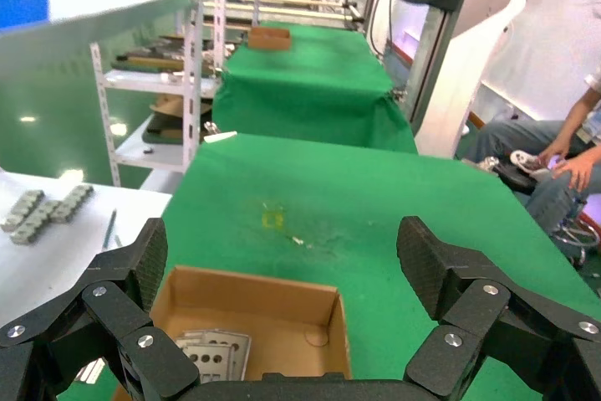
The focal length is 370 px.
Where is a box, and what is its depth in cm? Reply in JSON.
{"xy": [271, 38], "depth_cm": 152.1}
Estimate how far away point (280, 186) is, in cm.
62.5
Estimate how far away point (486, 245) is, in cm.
53.8
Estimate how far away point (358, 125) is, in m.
1.244
